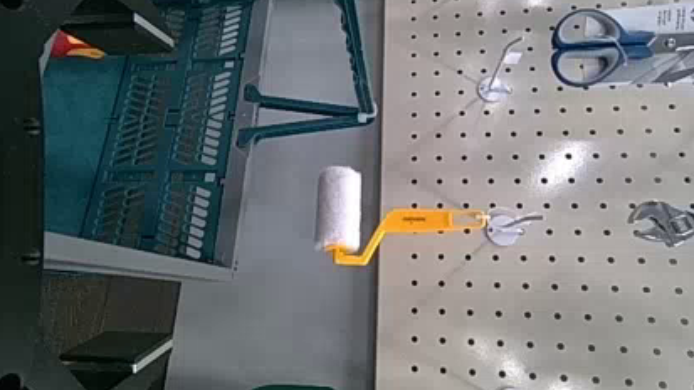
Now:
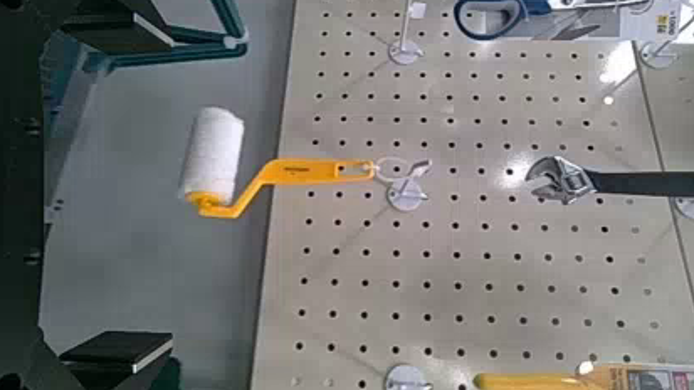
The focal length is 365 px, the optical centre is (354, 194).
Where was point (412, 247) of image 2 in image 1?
[512, 280]
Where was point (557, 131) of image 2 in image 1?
[650, 165]
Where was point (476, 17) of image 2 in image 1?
[573, 65]
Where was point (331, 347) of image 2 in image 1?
[443, 370]
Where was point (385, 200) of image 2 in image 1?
[484, 236]
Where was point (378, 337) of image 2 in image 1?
[486, 362]
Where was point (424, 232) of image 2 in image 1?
[522, 265]
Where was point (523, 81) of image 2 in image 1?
[613, 114]
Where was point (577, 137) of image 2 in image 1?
[672, 170]
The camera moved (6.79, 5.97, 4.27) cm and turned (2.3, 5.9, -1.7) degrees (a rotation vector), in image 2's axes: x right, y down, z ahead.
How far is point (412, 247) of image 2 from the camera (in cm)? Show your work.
Same point in image 1: (512, 280)
Lens distortion: small
With the camera's turn undone = (512, 280) rotated by (-2.3, -5.9, 1.7) degrees = (468, 296)
Disparity in x = 468 - 412 = 56 px
Pixels from centre = 468 - 354 = 114 px
Depth = (focal length * move right - pixels from centre * move ahead) / disparity = (365 * 6.79 - 114 * 4.27) / 56 = (2478.35 - 486.78) / 56 = 1991.57 / 56 = 35.6 cm
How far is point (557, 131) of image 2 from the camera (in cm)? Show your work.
Same point in image 1: (650, 165)
Lens distortion: small
With the camera's turn undone = (650, 165) rotated by (-2.3, -5.9, 1.7) degrees = (592, 189)
Disparity in y = 189 - 131 = 58 px
Pixels from centre = 189 - 194 = -5 px
Depth = (focal length * move down - pixels from centre * move ahead) / disparity = (365 * 5.97 - (-5) * 4.27) / 58 = (2179.05 - (-21.35)) / 58 = 2200.4 / 58 = 37.9 cm
